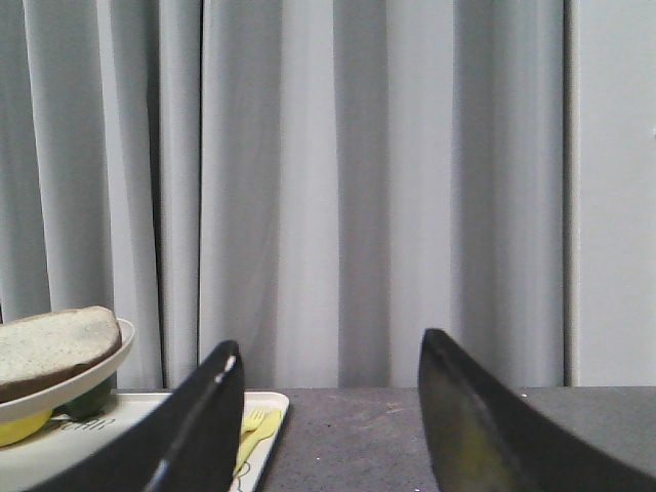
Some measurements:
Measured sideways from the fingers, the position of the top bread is 10.2 inches to the left.
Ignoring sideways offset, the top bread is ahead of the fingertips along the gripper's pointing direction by 12.2 inches.
